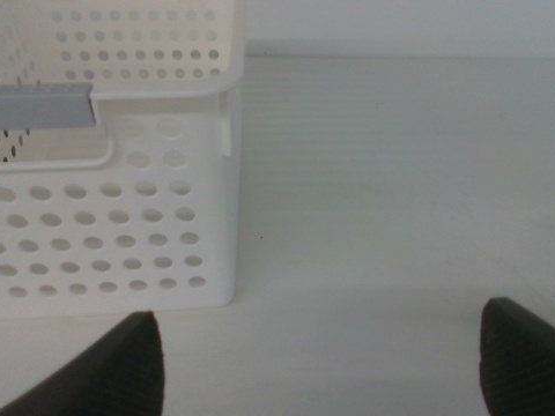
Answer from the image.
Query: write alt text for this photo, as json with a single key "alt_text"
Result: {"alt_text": "a white perforated plastic basket with a grey handle on a pale surface, with dark gripper fingers at the bottom corners"}
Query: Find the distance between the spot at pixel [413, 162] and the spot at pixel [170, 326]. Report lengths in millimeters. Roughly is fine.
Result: 233 mm.
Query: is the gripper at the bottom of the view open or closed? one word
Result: open
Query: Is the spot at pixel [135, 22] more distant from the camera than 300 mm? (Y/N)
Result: Y.
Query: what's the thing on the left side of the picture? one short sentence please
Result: it's a white plastic basket with rows of holes in its sides.
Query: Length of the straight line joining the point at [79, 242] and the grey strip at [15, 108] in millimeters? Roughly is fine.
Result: 83 mm.
